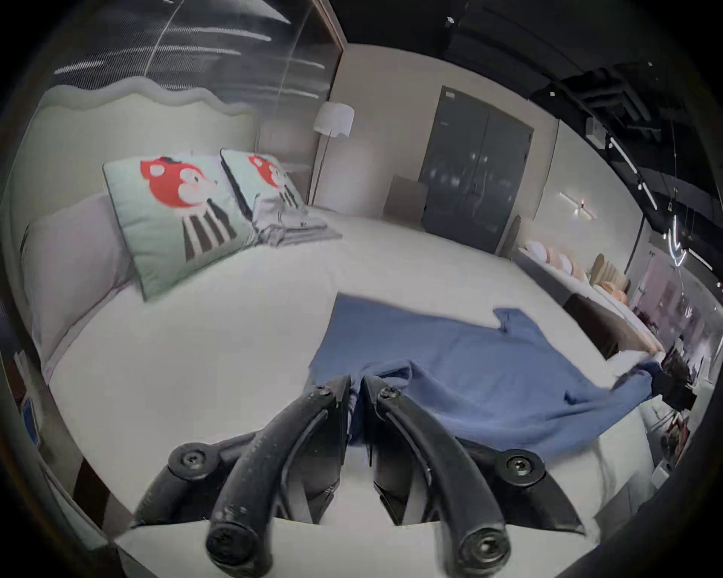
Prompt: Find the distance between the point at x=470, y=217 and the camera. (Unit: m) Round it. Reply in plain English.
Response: The point at x=470, y=217 lies at roughly 2.63 meters from the camera.

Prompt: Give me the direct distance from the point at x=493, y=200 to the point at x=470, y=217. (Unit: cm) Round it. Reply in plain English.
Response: The point at x=470, y=217 lies at a distance from the point at x=493, y=200 of about 44 centimeters.

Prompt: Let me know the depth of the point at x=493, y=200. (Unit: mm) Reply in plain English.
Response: The point at x=493, y=200 lies at roughly 2460 millimeters from the camera.

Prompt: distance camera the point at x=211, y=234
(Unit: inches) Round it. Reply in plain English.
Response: In camera coordinates, the point at x=211, y=234 has a depth of 17 inches.

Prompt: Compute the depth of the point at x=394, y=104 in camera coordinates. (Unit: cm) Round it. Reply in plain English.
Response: The z-distance from the camera to the point at x=394, y=104 is 202 centimeters.

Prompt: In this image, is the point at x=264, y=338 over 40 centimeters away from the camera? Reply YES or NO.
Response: NO.

